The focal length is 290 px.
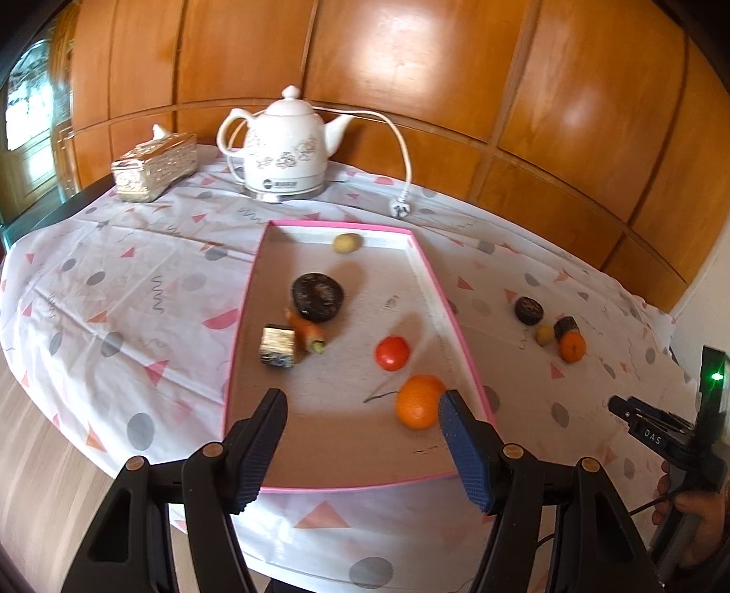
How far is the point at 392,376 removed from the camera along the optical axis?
0.764ft

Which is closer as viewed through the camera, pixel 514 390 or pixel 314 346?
pixel 314 346

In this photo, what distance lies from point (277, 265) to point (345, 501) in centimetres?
24.9

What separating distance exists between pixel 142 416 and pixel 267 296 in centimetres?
16.7

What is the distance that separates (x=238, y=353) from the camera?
0.199 metres

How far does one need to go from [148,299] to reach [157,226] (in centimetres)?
17.6

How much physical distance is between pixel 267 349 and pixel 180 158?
0.514 meters

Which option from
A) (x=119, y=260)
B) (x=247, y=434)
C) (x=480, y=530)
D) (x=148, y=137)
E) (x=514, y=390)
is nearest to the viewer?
(x=247, y=434)

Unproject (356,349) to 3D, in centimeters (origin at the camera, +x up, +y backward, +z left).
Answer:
(-4.6, -24.7, 0.7)

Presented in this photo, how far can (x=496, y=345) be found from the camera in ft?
0.957

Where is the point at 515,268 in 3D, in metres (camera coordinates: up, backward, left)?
(0.050, -0.426, -0.250)

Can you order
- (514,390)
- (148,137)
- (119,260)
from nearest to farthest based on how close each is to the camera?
(514,390)
(119,260)
(148,137)

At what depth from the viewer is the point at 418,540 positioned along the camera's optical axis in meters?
0.137

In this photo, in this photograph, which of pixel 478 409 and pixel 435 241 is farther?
pixel 435 241

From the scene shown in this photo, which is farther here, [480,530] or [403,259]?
[403,259]

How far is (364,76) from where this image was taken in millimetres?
422

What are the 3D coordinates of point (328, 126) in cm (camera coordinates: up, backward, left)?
(29.0, -42.1, 6.0)

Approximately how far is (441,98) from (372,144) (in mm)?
167

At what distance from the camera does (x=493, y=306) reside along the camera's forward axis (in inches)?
13.61

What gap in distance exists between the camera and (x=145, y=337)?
0.687 feet

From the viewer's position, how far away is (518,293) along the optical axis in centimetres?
38.7

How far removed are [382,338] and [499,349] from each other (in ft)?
0.456

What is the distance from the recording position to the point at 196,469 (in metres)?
0.057
